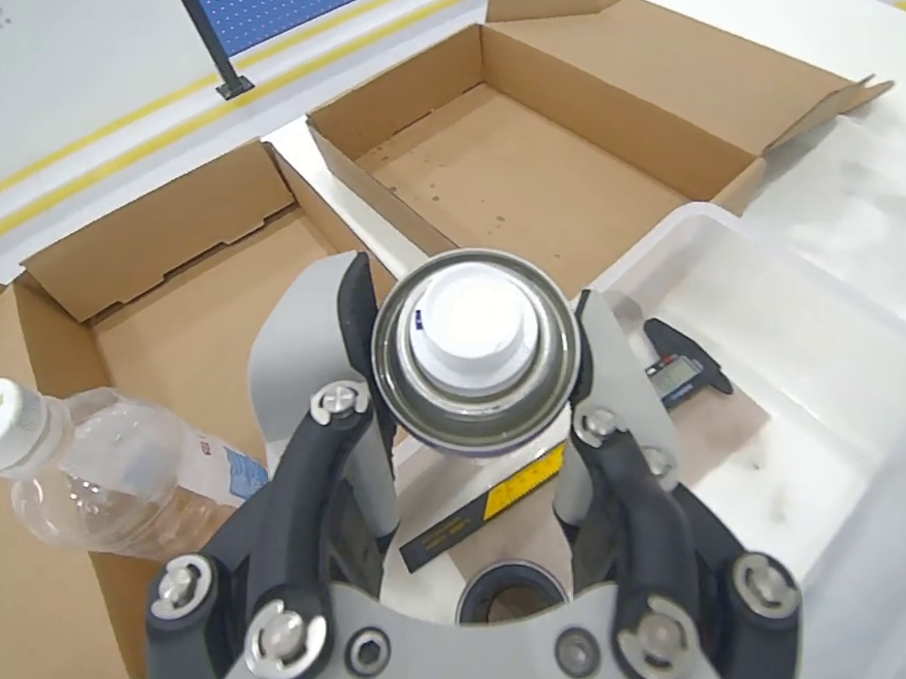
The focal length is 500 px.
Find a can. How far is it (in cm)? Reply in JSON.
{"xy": [475, 340], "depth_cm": 9.8}
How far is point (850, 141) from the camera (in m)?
0.460
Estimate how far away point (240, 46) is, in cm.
203.2
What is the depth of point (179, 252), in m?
0.413
